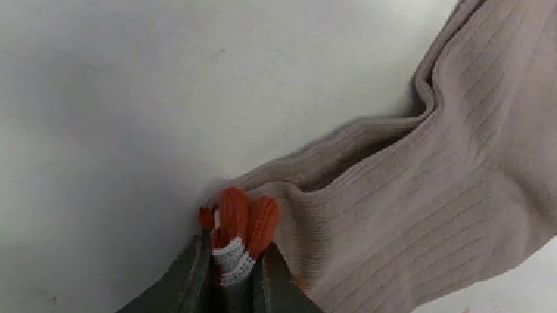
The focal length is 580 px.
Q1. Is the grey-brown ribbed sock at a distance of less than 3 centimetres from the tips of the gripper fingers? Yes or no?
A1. No.

